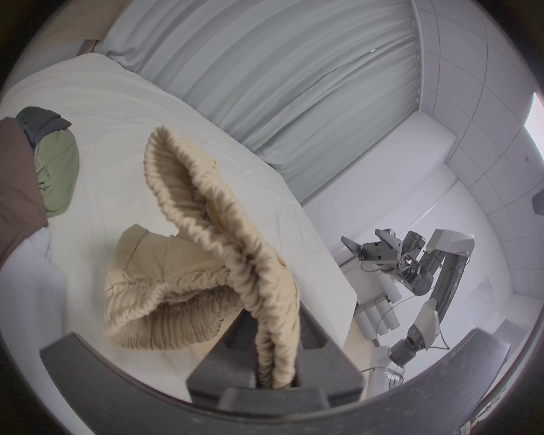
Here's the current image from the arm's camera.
| lens-to-point <301, 273> distance | 49.7 cm |
| measured depth of point <391, 173> | 162.4 cm |
| camera-to-point <276, 110> distance | 105.1 cm |
